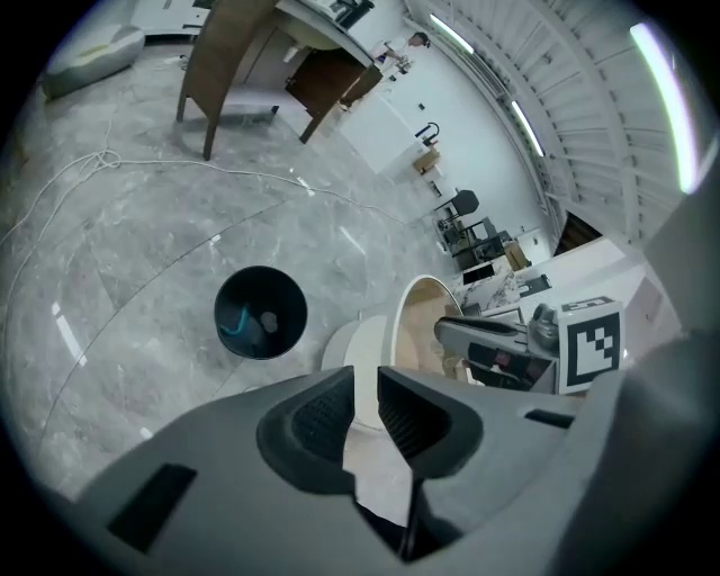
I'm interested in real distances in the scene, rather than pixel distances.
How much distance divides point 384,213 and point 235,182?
1145 mm

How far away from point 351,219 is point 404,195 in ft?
4.48

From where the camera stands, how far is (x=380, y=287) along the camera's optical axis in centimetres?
105.1

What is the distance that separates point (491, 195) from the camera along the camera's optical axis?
3.48m

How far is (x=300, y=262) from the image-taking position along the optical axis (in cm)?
71.9

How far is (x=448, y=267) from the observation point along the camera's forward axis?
2295 mm

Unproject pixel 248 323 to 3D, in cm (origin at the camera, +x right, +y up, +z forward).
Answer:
(-37.2, -12.3, 48.9)

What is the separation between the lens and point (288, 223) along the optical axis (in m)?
0.73

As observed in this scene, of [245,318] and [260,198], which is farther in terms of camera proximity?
[260,198]

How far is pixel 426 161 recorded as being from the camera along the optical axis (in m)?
3.30

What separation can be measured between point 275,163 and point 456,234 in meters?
2.87

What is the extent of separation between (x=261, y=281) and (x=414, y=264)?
131.6 cm

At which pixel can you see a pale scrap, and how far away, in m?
(269, 324), 0.523 m

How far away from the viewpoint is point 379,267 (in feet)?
3.64

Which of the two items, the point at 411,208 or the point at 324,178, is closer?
the point at 324,178

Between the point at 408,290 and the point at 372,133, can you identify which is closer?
the point at 408,290

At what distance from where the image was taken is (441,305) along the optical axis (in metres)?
0.65

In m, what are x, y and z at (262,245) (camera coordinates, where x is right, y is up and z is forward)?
(-0.399, 0.161, 0.617)
